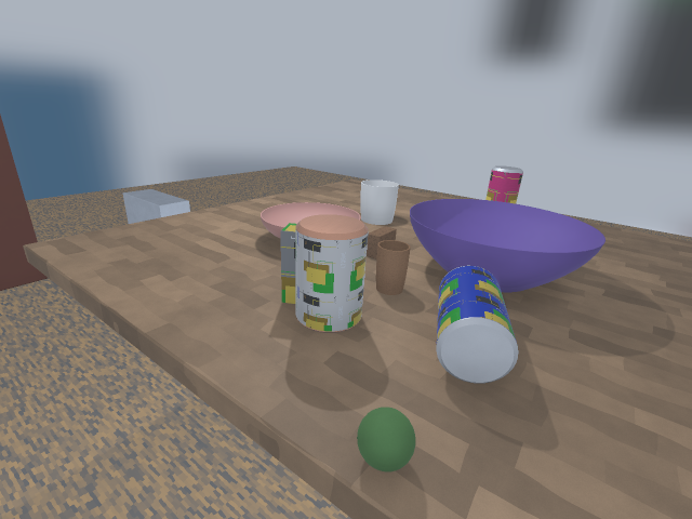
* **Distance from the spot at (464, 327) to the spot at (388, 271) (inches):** 6.5
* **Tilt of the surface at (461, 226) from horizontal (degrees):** 50
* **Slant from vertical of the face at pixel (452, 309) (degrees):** 45
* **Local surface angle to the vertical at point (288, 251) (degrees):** 0
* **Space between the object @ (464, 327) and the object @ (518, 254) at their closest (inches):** 0.9
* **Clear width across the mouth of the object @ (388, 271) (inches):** 1.4
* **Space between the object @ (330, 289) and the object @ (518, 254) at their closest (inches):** 4.3
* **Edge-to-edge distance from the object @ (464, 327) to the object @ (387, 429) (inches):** 3.2
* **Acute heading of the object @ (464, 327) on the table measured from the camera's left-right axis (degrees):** 76
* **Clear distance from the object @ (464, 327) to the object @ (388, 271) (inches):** 2.1
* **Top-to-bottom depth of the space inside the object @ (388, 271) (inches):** 2.2
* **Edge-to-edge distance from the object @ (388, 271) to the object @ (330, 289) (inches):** 2.0
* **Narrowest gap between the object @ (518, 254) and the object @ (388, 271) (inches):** 1.1
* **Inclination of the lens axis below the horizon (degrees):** 23
